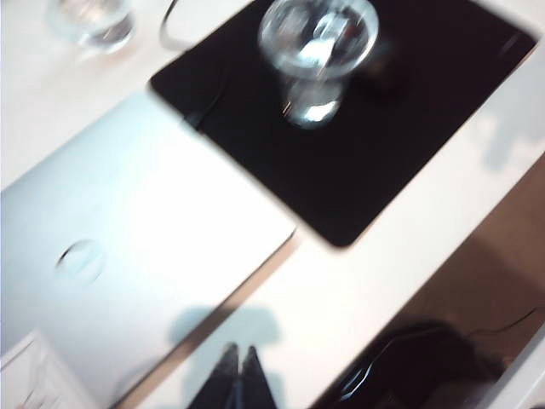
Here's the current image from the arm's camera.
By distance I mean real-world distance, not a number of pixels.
The spot at pixel [494, 14] and the spot at pixel [275, 139] sit about 313 mm from each other.
Relative to the camera, the spot at pixel [415, 315] sits at a depth of 1035 mm.
From the look of it, the spot at pixel [77, 325] is 332 mm from the camera.
The spot at pixel [12, 362] and the spot at pixel [77, 325] sit about 60 mm from each other.
In terms of distance to the camera, between the spot at pixel [39, 370] and the spot at pixel [275, 139] the larger belongs to the spot at pixel [275, 139].
Of the spot at pixel [385, 180] and the spot at pixel [494, 14], the one farther from the camera is the spot at pixel [494, 14].
From the look of it, the spot at pixel [12, 362] is 322 mm from the camera.
